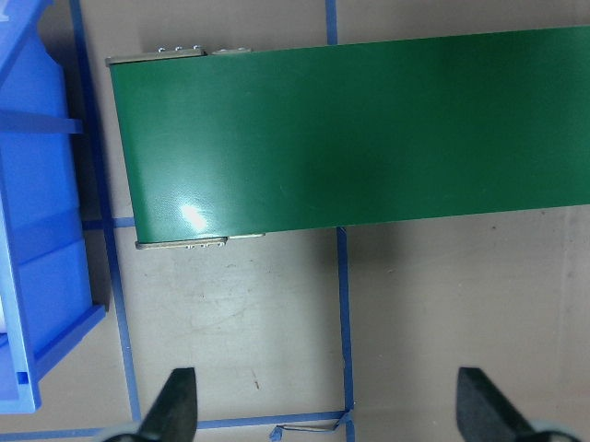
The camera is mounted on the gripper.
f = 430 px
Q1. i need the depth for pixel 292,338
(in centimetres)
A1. About 46.7 centimetres from the camera.

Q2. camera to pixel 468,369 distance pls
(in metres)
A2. I'd estimate 0.141 metres.

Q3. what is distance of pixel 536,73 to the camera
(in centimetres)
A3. Estimated at 35.3 centimetres.

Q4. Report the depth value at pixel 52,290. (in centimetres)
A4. Around 37.1 centimetres.

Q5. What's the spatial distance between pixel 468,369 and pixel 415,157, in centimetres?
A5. 24.9 centimetres

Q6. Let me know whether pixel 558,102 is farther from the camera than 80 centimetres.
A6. No.

